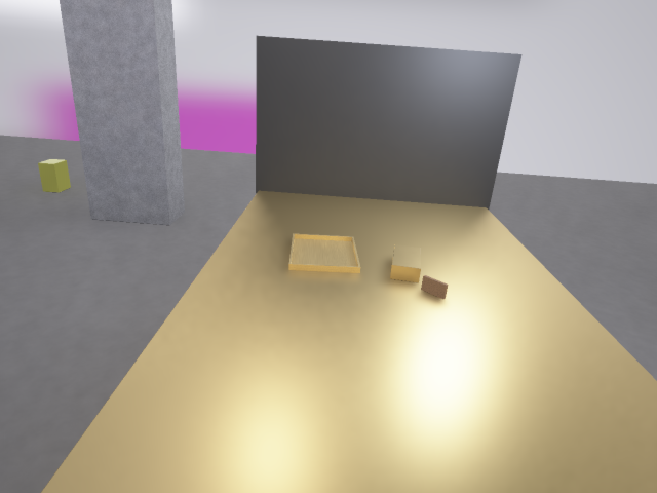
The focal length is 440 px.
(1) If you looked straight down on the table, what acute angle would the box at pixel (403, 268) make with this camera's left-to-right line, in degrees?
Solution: 79°
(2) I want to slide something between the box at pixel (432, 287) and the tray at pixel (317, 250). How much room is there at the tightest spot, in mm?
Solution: 155 millimetres
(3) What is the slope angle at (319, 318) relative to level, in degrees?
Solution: 0°
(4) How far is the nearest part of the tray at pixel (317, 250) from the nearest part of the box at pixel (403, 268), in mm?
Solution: 75 millimetres
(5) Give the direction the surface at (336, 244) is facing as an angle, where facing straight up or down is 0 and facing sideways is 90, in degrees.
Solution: 2°
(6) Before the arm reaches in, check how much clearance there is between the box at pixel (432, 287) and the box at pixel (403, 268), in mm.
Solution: 28 millimetres
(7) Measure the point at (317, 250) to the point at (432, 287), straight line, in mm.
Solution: 344 millimetres
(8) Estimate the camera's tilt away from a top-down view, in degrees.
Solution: 68°
